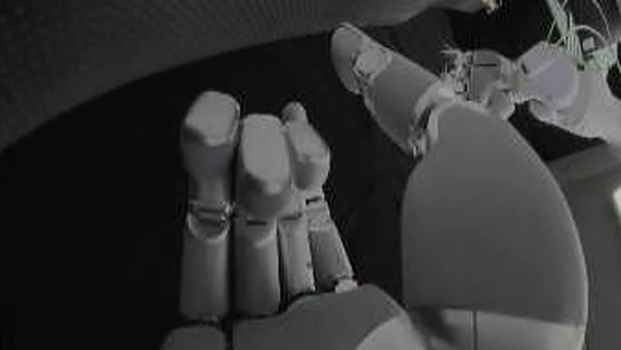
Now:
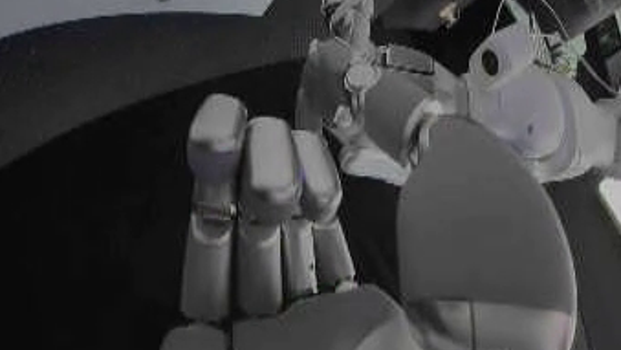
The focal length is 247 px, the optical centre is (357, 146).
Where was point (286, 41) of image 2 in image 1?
[374, 12]
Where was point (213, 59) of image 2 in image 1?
[330, 19]
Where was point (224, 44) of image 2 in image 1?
[343, 9]
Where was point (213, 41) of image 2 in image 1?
[340, 5]
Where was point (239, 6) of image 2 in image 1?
out of view
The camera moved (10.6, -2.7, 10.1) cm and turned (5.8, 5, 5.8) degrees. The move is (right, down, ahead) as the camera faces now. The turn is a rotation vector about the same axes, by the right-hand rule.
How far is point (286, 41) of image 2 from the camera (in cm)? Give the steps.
Same point in image 1: (374, 12)
Lens distortion: too large to triangulate
Depth ≈ 41.9 cm
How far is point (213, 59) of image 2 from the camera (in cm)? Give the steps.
Same point in image 1: (330, 19)
Lens distortion: too large to triangulate
Depth ≈ 30.3 cm
